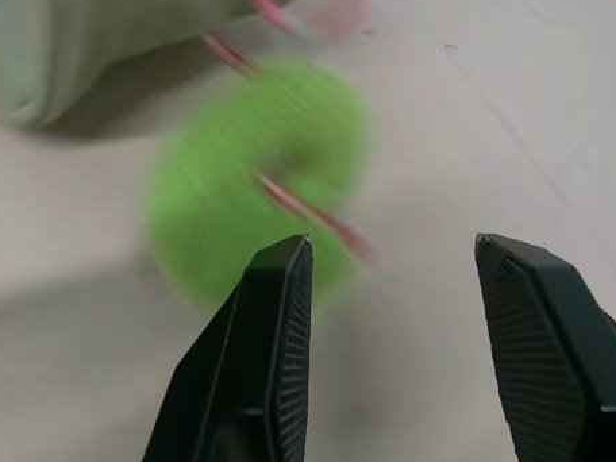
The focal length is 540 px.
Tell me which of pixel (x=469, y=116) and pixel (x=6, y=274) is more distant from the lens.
pixel (x=469, y=116)
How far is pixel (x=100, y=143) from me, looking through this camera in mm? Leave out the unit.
139
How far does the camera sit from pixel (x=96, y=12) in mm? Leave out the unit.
111
